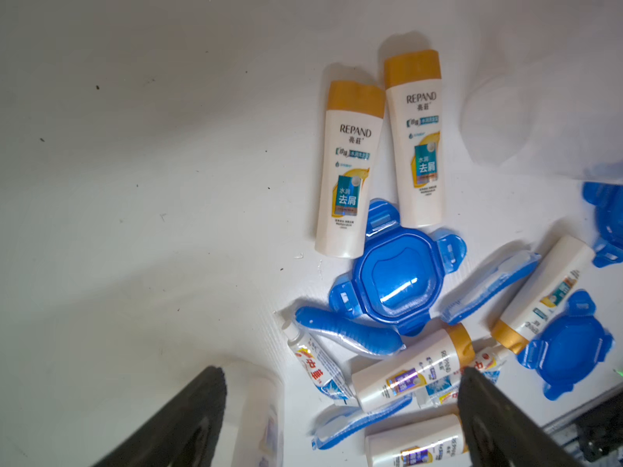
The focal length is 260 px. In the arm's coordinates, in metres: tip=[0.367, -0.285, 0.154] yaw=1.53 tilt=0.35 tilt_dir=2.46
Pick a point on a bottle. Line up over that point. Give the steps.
Bottle: at (354, 115)
Where the gripper would land: (307, 265)
Error right in the image ≈ 0.034 m
Error up in the image ≈ 0.108 m
Image right, in the arm's axes = (cos(yaw), sin(yaw)) = (cos(1.53), sin(1.53)) = (0.041, 0.999)
Image up, in the arm's axes = (-sin(yaw), cos(yaw)) = (-0.999, 0.041)
Move = error right * image right + error up * image up = 0.034 * (0.041, 0.999) + 0.108 * (-0.999, 0.041) = (-0.106, 0.038) m
New position = tip + move = (0.367, -0.285) + (-0.106, 0.038) = (0.261, -0.247) m
Distance to move = sqrt((-0.106)^2 + 0.038^2) = 0.113 m
Already lined up (within 0.02 m)? 0.113 >= 0.02, so no
